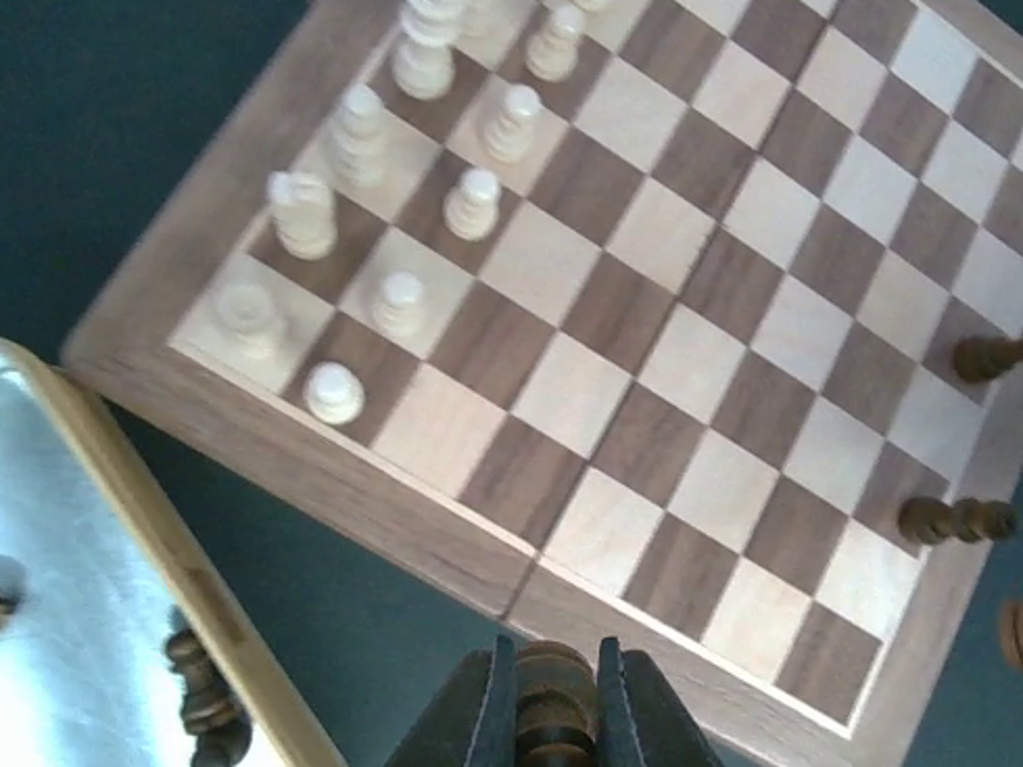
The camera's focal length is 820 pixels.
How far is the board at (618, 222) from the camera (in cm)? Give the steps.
Actual span ≈ 26.4 cm
Endpoints: (368, 50), (1008, 491)
Span in the image = √((1008 - 368)² + (491 - 50)²) = 777 px
Distance from the camera = focal length × actual span / span in the image = 820 × 26.4 / 777 = 27.9 cm
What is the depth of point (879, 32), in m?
0.300
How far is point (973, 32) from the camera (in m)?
0.311
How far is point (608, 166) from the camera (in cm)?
26.7
